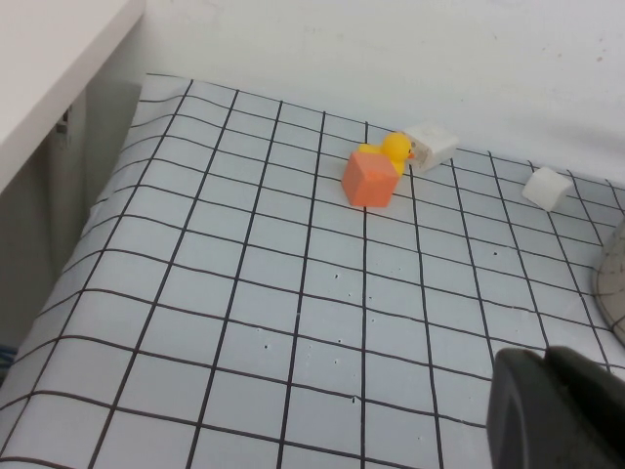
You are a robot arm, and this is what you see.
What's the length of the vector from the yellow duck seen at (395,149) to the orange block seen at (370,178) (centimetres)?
~7.4 centimeters

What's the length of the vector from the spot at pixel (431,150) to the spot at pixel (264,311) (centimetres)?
~29.6 centimeters

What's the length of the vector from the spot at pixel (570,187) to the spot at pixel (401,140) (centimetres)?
~19.5 centimeters

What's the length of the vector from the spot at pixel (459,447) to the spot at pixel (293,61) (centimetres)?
~46.0 centimeters

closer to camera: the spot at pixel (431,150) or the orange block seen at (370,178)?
the orange block seen at (370,178)

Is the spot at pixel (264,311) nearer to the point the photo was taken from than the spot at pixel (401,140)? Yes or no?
yes

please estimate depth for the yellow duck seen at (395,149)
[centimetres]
~58.9 centimeters

